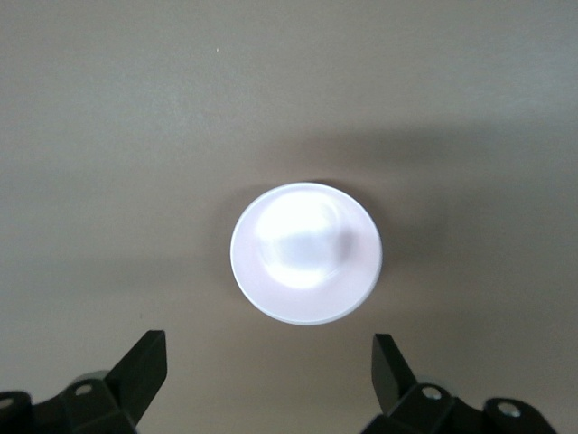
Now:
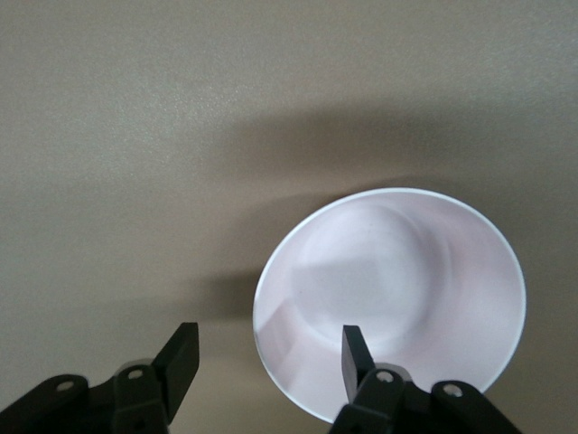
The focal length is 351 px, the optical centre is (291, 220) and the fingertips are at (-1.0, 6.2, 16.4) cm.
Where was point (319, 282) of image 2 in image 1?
[274, 239]
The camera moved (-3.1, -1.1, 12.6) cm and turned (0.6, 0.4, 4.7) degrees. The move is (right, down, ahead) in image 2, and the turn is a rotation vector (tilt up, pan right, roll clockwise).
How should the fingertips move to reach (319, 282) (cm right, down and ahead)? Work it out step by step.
Same point in image 1: (274, 239)
Lens distortion: small
Corrected for the turn = (274, 239) rotated by (-0.6, -0.4, -4.7) degrees = (273, 244)
Parallax in x = 273 - 319 = -46 px
Pixels from centre = 273 - 291 = -18 px
Depth = (focal length × move right - pixels from centre × move ahead) / parallax = (351 × (-3.1) - (-18) × 12.6) / (-46) = (-1088.1 - (-226.8)) / (-46) = -861.3 / (-46) = 18.7 cm
Right of the camera = (x - centre x) × depth / focal length = (319 - 291) × 18.7 / 351 = 1.5 cm
Down from the camera = (y - centre y) × depth / focal length = (282 - 220) × 18.7 / 351 = 3.3 cm
Offset = (right, down, depth) - fingertips = (1.5, 3.3, 18.7) - (-1.0, 6.2, 16.4) = (2.5, -2.9, 2.3) cm
If I closed now, would that point be between the fingertips? no
